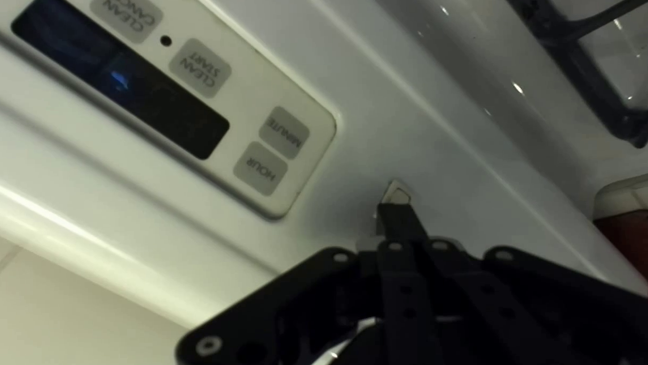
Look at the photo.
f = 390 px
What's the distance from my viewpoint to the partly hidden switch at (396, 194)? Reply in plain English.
The distance from the camera to the partly hidden switch at (396, 194) is 18.1 centimeters.
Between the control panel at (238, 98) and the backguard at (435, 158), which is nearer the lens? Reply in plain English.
Comparing the backguard at (435, 158) and the control panel at (238, 98), the smaller distance from the camera belongs to the control panel.
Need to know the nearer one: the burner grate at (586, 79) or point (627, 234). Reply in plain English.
In the depth comparison of the burner grate at (586, 79) and point (627, 234), the closer one is the burner grate at (586, 79).
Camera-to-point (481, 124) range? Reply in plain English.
Measured from the camera, point (481, 124) is 21.1 centimeters away.
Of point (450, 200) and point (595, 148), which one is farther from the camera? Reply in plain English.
Ranking point (595, 148) and point (450, 200) by depth, the farther comes out as point (595, 148).
